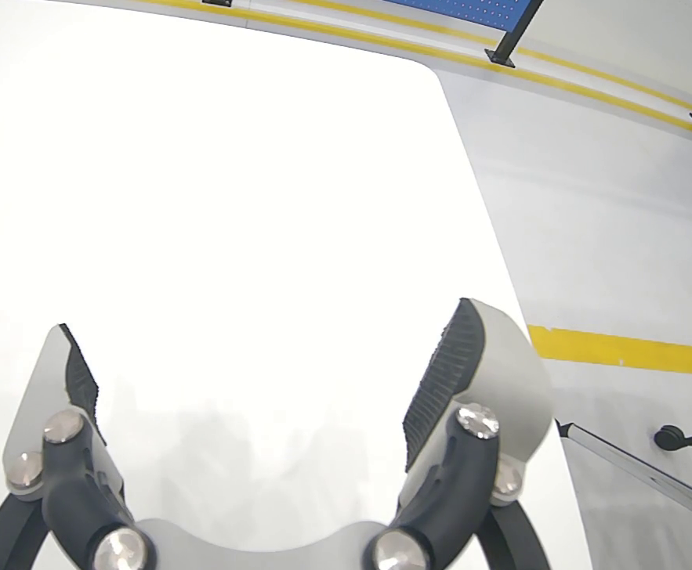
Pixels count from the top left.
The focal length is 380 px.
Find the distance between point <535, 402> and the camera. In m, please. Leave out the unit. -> 0.087
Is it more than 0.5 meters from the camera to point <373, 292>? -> No.
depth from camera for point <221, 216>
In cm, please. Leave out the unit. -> 24.6
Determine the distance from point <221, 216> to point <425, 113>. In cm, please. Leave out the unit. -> 24.2
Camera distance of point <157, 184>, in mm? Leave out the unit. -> 246
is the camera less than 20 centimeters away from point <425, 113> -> No.
